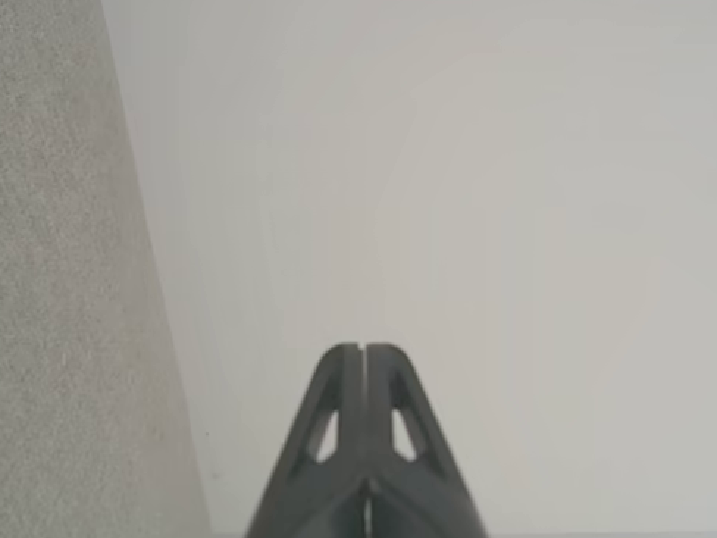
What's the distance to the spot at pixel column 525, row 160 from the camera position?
0.587 m

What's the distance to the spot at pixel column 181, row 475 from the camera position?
0.468 m

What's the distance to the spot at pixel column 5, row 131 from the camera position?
0.262 m

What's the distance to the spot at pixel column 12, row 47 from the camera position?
0.271 m

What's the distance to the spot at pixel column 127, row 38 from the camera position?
0.566 m

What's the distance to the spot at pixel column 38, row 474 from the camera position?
0.271 m

